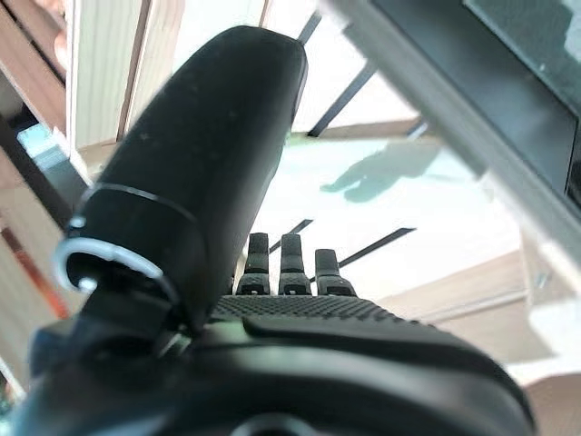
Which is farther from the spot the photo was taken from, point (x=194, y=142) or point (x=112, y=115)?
Measured from the camera, the farther of point (x=194, y=142) and point (x=112, y=115) is point (x=112, y=115).

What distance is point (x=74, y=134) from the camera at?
Seen from the camera, point (x=74, y=134) lies at a depth of 361 millimeters.

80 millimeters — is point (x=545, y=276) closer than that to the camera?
Nope

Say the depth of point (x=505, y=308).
Relative to the camera, point (x=505, y=308) sits at a depth of 195 millimeters.

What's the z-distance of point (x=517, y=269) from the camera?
In this image, the depth of point (x=517, y=269) is roughly 214 millimeters.

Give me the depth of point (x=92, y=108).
The distance from the camera to point (x=92, y=108) is 346 millimeters.

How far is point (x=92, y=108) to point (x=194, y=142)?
Going straight from point (x=92, y=108) to point (x=194, y=142) covers 373 millimeters.

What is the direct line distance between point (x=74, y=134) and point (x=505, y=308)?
The vector from point (x=74, y=134) to point (x=505, y=308) has a length of 488 millimeters.

